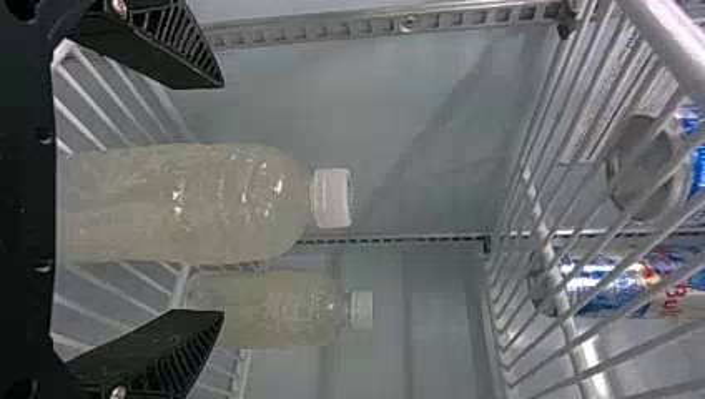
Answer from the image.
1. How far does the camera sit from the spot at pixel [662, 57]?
12.7 cm
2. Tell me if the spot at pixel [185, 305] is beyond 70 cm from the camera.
no
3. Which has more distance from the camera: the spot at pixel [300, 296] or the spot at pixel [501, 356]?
the spot at pixel [501, 356]
